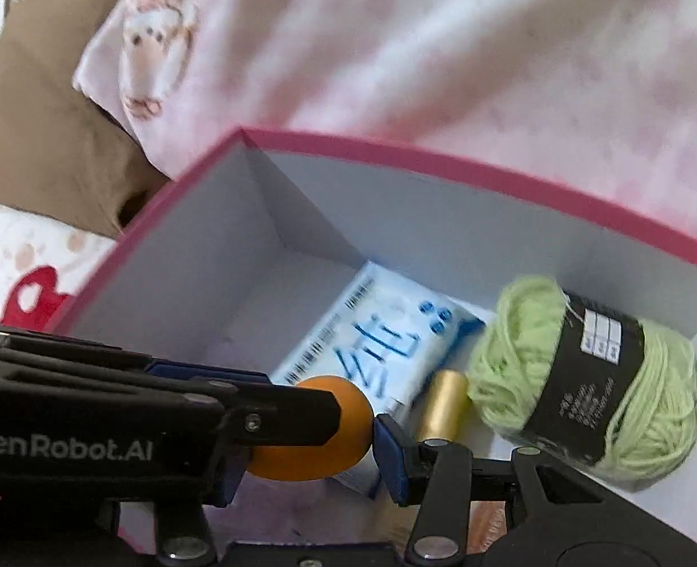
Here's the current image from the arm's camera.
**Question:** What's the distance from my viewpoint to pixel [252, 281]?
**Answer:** Roughly 28.5cm.

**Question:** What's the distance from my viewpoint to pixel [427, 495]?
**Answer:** Roughly 7.5cm.

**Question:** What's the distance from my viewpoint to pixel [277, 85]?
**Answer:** Roughly 23.2cm.

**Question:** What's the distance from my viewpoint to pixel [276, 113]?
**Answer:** Roughly 24.2cm.

